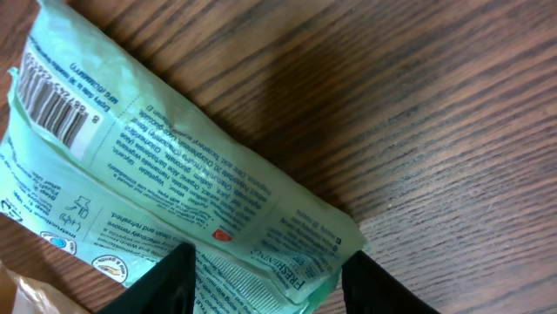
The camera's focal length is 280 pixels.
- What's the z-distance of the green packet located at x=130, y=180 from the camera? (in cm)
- 7.9 cm
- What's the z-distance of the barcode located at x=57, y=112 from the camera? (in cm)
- 7.5 cm
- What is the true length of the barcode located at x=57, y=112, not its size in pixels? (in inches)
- 0.9 in
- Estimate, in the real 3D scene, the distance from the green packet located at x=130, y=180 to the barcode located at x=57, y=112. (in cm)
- 2.6 cm
